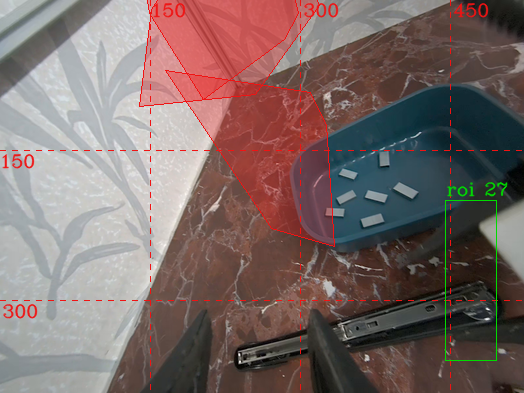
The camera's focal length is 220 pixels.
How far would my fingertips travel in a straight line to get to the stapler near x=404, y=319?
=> 20.5 centimetres away.
